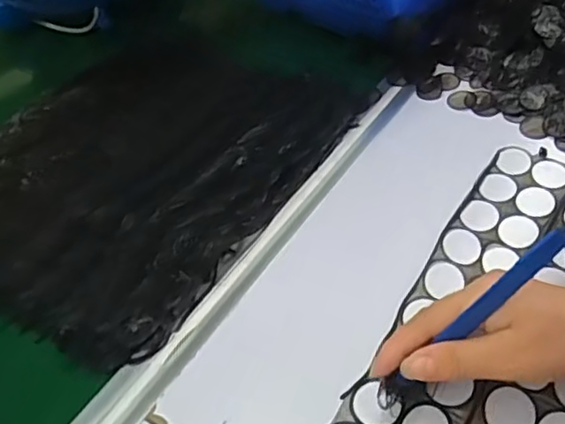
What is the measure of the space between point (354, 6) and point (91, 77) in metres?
0.286

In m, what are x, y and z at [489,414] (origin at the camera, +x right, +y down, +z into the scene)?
(0.124, 0.121, 0.386)

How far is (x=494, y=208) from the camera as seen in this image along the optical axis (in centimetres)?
47.9

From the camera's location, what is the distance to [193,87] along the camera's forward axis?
0.673 meters

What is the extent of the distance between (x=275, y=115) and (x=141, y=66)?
0.185m

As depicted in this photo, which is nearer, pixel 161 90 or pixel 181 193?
pixel 181 193

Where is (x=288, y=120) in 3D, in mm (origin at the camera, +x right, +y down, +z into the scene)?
(6, -85, 600)

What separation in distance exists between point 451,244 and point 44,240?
310mm

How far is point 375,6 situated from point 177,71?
0.229m

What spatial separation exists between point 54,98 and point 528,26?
1.560 ft

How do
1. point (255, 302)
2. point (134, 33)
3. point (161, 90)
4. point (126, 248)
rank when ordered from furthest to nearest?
1. point (134, 33)
2. point (161, 90)
3. point (126, 248)
4. point (255, 302)

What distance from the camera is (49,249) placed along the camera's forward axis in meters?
0.543

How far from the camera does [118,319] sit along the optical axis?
1.648 ft

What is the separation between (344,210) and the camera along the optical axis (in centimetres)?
51.7

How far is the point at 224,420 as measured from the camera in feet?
1.412

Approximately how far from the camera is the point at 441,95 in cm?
57.4

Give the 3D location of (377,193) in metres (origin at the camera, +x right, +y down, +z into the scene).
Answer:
(0.078, -0.014, 0.520)

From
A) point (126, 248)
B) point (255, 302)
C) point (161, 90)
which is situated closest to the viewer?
point (255, 302)

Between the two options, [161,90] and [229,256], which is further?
[161,90]

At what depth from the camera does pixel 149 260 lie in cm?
52.1

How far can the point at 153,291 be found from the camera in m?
0.502

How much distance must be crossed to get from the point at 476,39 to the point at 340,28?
0.141m
